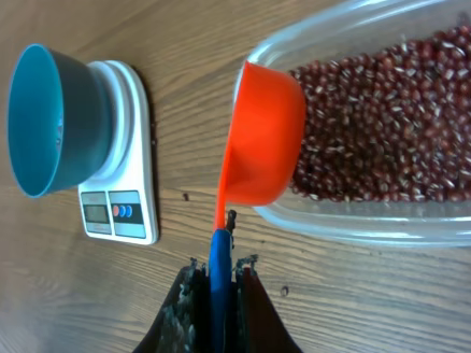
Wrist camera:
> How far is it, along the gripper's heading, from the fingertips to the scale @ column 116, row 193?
28.9 cm
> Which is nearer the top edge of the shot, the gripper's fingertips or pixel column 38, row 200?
pixel column 38, row 200
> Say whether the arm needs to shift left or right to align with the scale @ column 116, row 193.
left
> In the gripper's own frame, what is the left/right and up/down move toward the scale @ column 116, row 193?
left by 13.7 cm, down by 14.1 cm
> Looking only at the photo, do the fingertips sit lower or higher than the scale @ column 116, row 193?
lower
